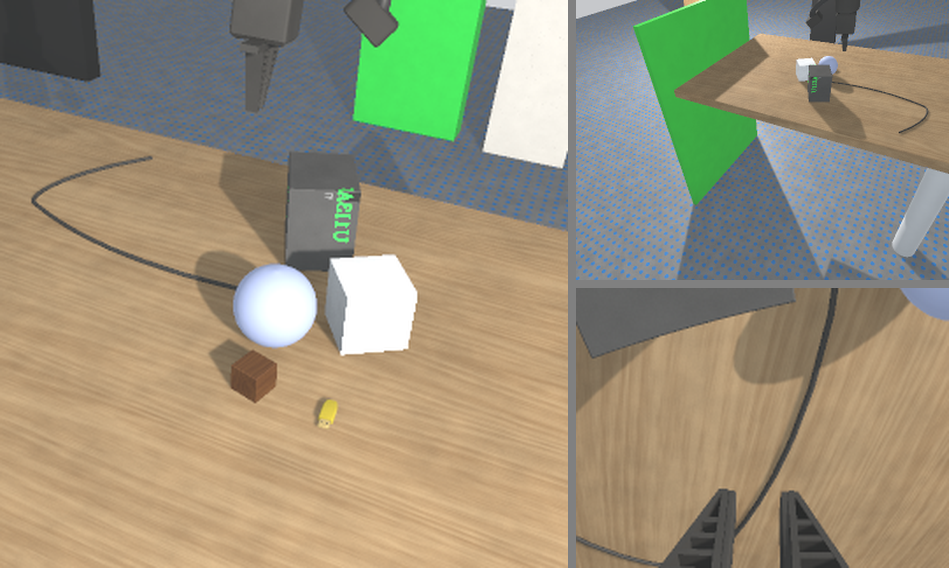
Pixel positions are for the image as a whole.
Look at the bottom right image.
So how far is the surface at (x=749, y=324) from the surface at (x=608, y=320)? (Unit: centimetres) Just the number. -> 11.3
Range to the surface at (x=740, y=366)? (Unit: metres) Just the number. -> 0.241
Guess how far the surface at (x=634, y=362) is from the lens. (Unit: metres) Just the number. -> 0.227
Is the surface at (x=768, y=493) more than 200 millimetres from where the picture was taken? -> yep
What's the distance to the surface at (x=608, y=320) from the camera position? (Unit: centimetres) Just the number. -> 12.5
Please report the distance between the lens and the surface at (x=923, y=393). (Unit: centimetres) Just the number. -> 27.7
